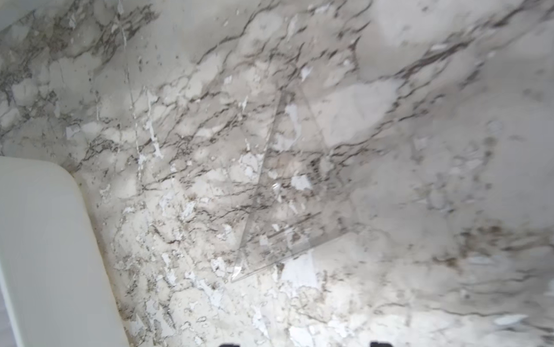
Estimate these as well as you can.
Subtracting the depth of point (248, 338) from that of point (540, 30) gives -6.2 centimeters.
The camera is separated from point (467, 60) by 12.4 centimeters.
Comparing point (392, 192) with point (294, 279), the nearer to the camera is point (392, 192).
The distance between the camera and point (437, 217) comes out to 12.8 centimeters.
